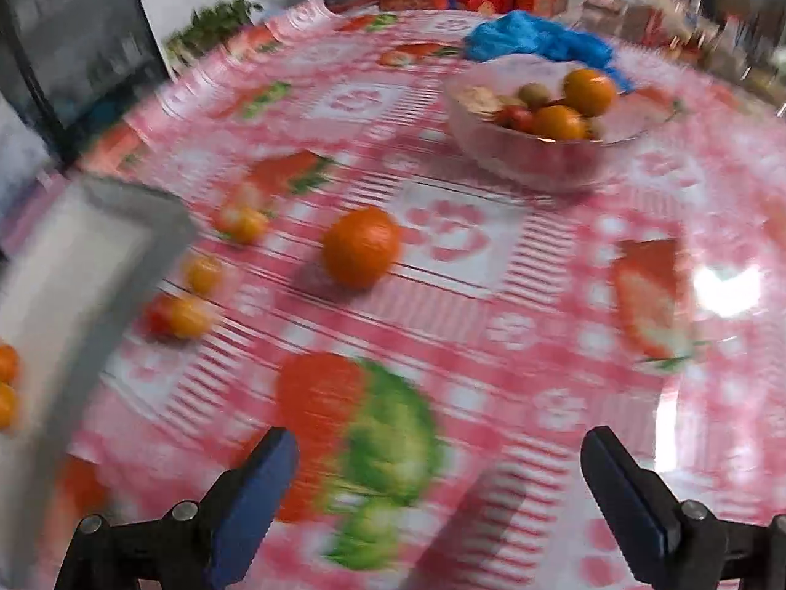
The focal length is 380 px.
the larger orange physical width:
3.9 cm
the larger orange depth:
15.4 cm
